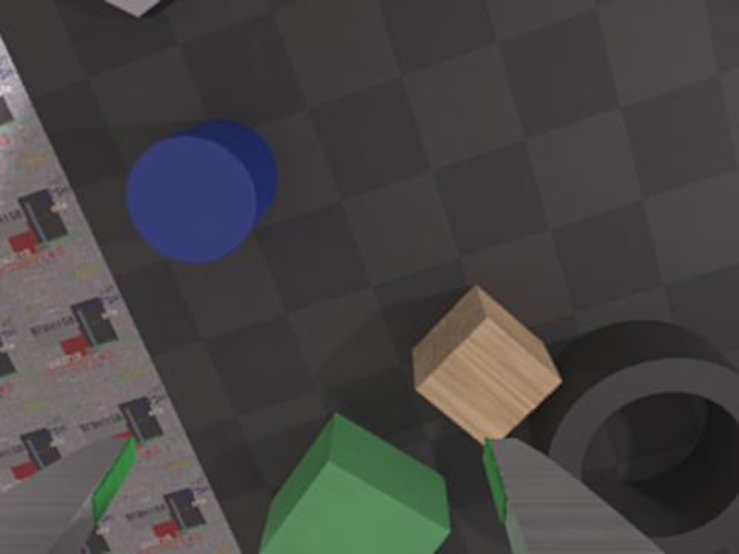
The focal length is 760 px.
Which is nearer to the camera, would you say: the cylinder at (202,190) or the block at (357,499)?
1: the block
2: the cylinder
2
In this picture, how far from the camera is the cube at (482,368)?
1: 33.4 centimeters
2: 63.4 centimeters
1
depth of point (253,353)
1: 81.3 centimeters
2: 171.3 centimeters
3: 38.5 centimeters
3
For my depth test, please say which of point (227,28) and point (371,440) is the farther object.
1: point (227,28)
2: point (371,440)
2
